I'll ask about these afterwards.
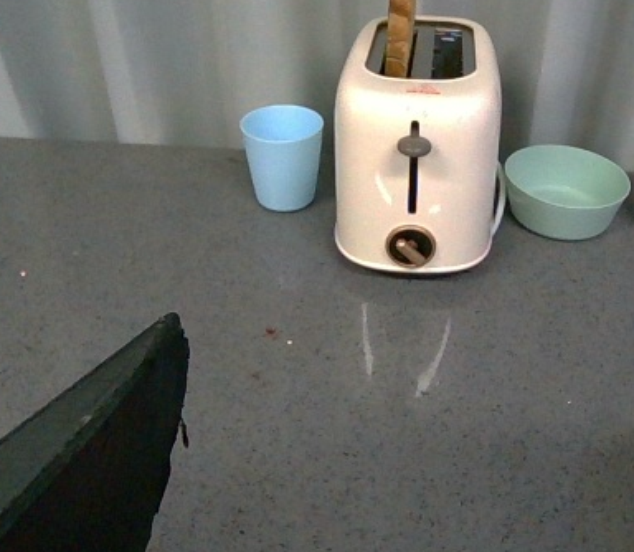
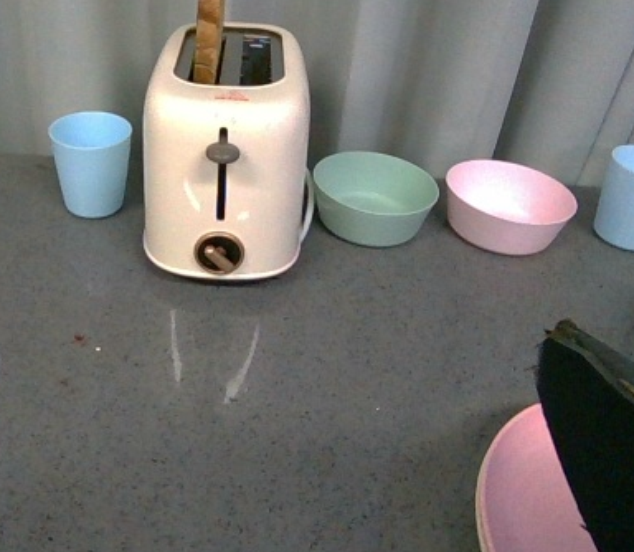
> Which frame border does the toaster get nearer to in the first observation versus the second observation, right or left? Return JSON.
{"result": "right"}
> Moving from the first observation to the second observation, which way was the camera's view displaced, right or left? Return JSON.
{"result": "right"}
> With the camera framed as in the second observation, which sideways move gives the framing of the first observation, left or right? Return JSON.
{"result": "left"}
